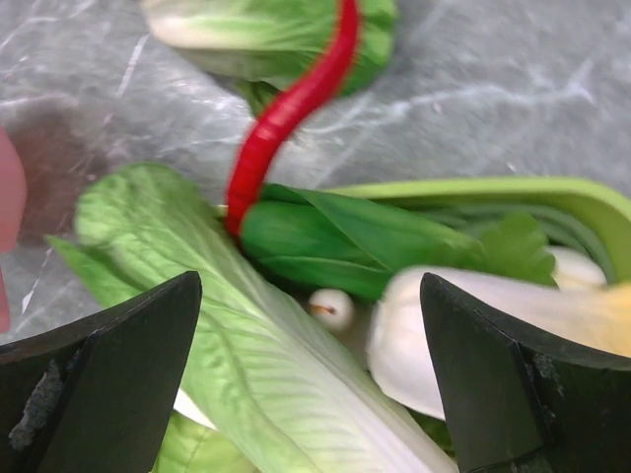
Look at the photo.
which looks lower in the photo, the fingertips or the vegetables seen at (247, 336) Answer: the vegetables seen at (247, 336)
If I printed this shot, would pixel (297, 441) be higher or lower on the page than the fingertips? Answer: lower
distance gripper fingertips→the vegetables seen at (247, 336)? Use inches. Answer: 2.5 inches
